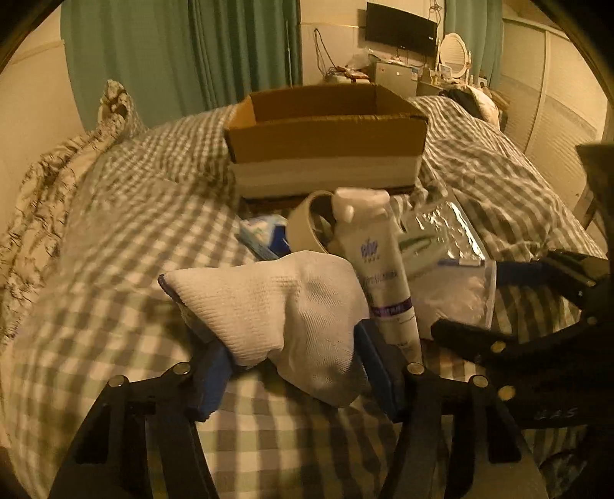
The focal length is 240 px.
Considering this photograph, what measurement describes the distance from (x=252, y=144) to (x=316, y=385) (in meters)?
0.217

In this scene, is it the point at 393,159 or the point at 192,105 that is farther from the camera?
the point at 192,105

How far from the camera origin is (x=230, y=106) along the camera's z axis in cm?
55.2

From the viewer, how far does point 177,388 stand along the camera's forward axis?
2.60 inches

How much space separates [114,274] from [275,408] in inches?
5.21

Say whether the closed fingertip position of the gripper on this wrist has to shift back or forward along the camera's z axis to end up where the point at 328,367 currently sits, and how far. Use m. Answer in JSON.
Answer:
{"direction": "back", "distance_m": 0.027}

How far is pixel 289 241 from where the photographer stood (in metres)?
0.204

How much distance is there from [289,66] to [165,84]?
48.40 inches

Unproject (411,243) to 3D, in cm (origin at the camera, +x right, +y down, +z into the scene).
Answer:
(8.1, -1.4, 15.4)

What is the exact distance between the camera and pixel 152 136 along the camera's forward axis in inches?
17.47

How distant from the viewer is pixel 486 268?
0.118 metres

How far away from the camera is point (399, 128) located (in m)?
0.199

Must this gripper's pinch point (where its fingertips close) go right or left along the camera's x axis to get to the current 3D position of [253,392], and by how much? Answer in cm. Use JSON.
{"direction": "left", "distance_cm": 2.3}

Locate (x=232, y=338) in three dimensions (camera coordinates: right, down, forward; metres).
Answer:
(-0.028, 0.032, 0.094)

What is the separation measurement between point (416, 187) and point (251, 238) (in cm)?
22.9

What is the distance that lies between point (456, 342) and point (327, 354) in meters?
0.074

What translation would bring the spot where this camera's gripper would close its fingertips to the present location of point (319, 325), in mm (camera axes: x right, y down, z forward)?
(10, -7, -27)

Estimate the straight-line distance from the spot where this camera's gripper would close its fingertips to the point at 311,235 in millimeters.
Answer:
80

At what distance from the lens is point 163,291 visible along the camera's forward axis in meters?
0.133

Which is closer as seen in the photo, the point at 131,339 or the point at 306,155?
the point at 131,339

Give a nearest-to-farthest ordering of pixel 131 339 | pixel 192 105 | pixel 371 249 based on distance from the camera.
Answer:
pixel 131 339
pixel 371 249
pixel 192 105

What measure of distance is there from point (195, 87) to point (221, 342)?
7.491ft

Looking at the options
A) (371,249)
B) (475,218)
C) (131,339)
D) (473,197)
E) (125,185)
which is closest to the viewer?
(131,339)

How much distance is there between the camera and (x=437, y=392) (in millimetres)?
61

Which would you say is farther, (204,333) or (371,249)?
(371,249)

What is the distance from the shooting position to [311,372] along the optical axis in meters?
0.106

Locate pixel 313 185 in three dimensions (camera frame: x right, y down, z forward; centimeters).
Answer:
(1.8, -8.8, 25.6)
